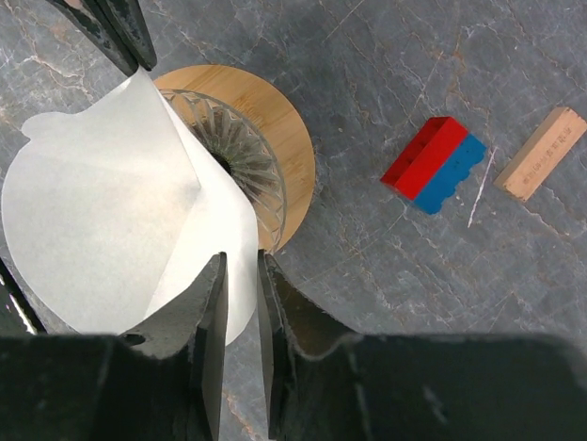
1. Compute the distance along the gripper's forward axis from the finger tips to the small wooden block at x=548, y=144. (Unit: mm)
160 millimetres
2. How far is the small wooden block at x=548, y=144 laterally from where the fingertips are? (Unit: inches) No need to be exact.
right 9 inches
